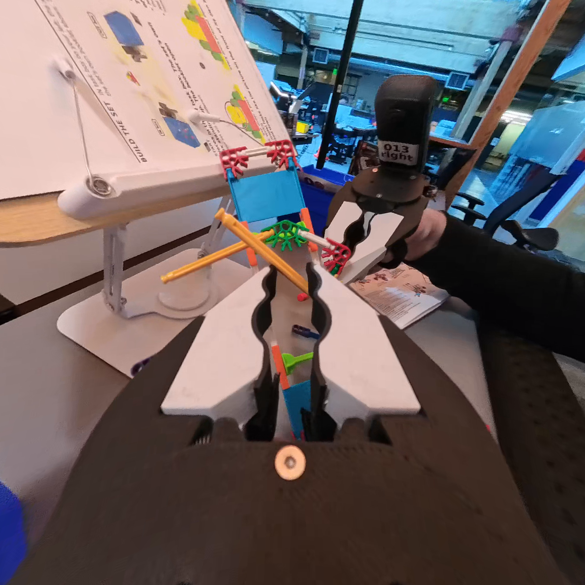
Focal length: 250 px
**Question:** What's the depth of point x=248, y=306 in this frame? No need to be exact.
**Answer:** roughly 10 cm

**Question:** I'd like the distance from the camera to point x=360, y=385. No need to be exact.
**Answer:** roughly 7 cm

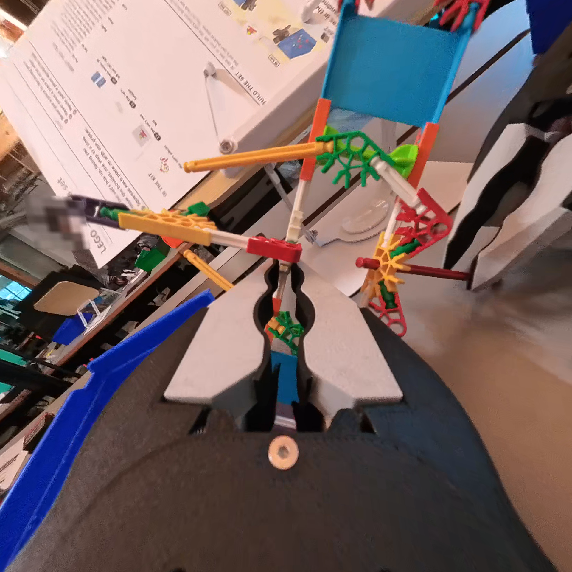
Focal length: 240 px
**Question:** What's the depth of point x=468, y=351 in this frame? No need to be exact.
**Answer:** roughly 17 cm

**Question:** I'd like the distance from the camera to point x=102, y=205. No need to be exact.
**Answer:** roughly 11 cm

